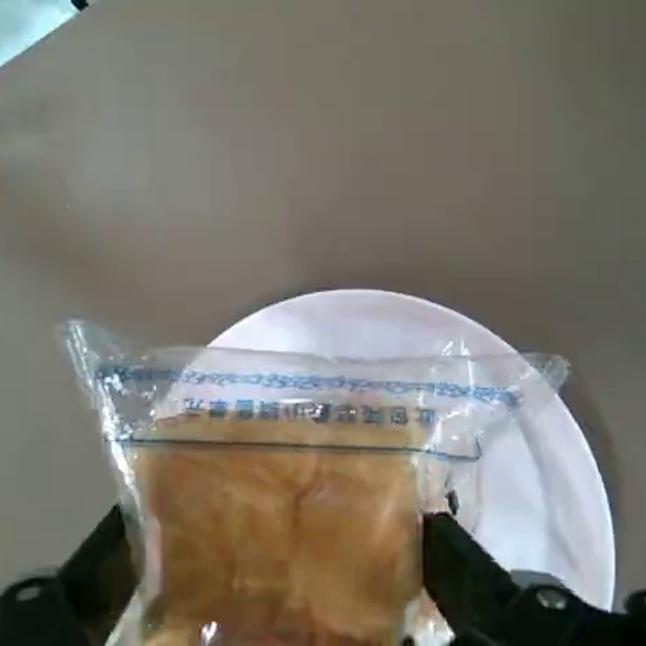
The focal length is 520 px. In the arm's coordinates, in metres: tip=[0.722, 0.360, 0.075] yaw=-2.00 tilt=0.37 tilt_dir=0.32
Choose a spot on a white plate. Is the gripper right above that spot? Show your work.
White plate: at (547, 512)
Going straight down, the gripper lands at: (290, 507)
Offset right in the image ≈ 0.079 m
Offset up in the image ≈ -0.009 m
Image right, in the arm's axes = (cos(yaw), sin(yaw)) = (cos(-2.00), sin(-2.00)) = (-0.416, -0.909)
Image up, in the arm's axes = (-sin(yaw), cos(yaw)) = (0.909, -0.416)
Move = offset right * image right + offset up * image up = 0.079 * (-0.416, -0.909) + (-0.009) * (0.909, -0.416) = (-0.041, -0.068) m
New position = tip + move = (0.722, 0.360) + (-0.041, -0.068) = (0.681, 0.292) m
Distance to move = sqrt((-0.041)^2 + (-0.068)^2) = 0.079 m
Lined up (within 0.02 m)? 0.079 >= 0.02, so no
